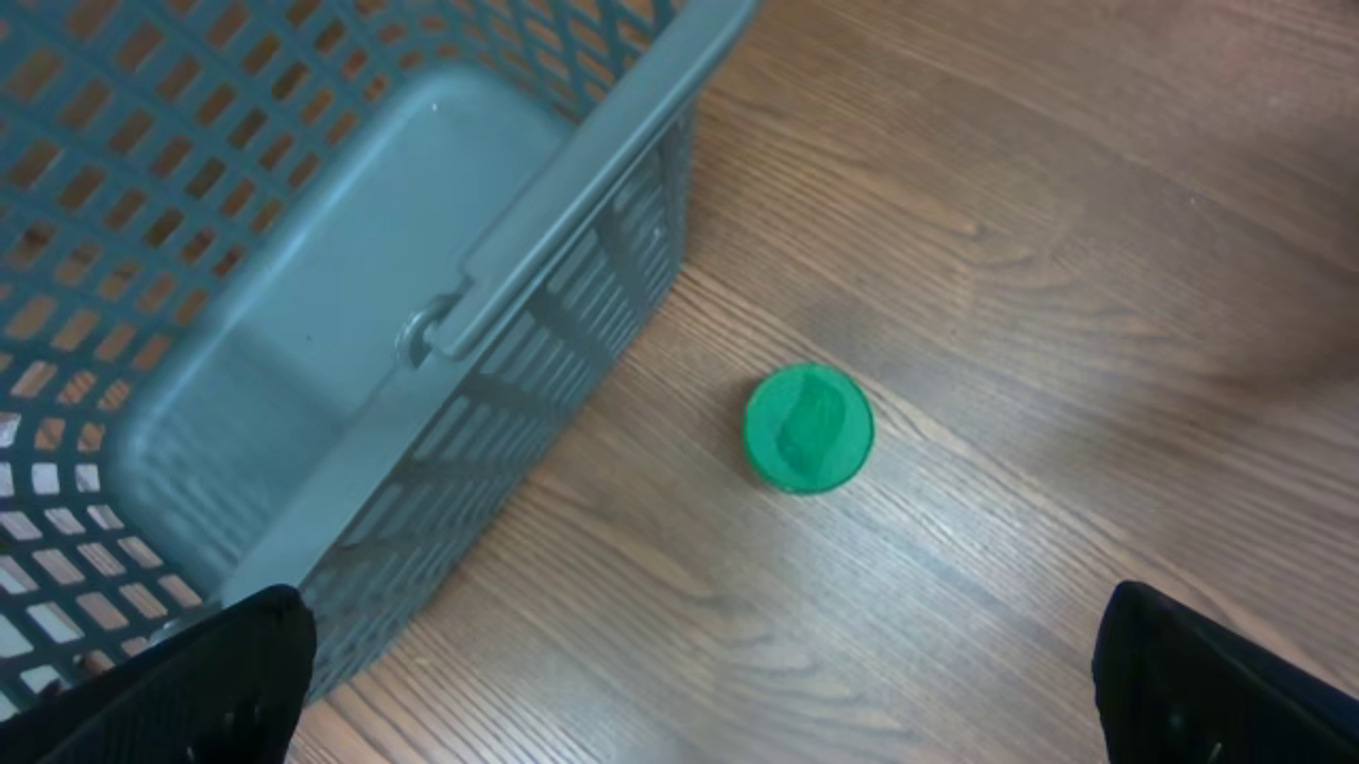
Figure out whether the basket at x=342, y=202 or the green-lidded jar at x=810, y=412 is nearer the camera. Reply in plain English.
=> Checking the green-lidded jar at x=810, y=412 against the basket at x=342, y=202, the one with less depth is the green-lidded jar.
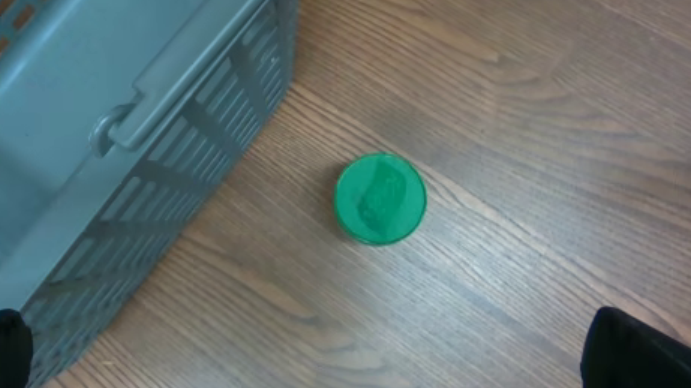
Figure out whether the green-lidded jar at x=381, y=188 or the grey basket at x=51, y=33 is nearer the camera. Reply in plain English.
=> Checking the grey basket at x=51, y=33 against the green-lidded jar at x=381, y=188, the one with less depth is the green-lidded jar.
